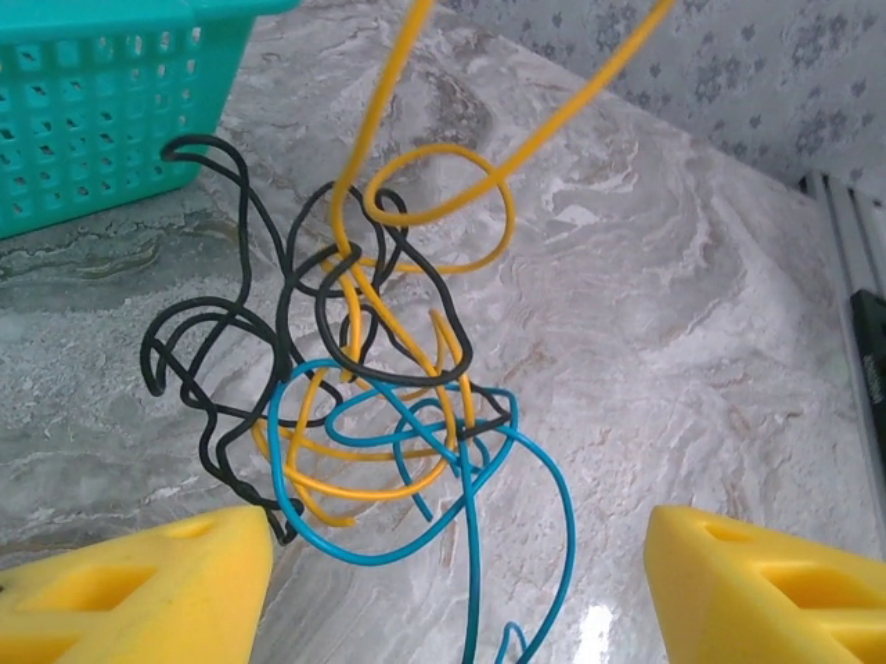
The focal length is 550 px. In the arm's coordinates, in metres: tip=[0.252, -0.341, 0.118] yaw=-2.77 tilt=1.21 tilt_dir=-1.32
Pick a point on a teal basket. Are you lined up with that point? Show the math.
Teal basket: pixel (105, 79)
Spot straight below the gripper: (361, 661)
Offset right in the picture ≈ -0.118 m
Offset up in the picture ≈ 0.147 m
Picture right, in the arm's axes = (cos(yaw), sin(yaw)) = (cos(-2.77), sin(-2.77)) = (-0.932, -0.363)
Picture up, in the arm's axes = (-sin(yaw), cos(yaw)) = (0.363, -0.932)
Move = offset right · picture right + offset up · picture up = -0.118 · (-0.932, -0.363) + 0.147 · (0.363, -0.932) = (0.163, -0.094) m
Goal = tip + move = (0.252, -0.341) + (0.163, -0.094) = (0.415, -0.435) m
Distance to move = √(0.163² + (-0.094)²) = 0.188 m
Lined up (within 0.02 m)? 0.188 ≥ 0.02, so no
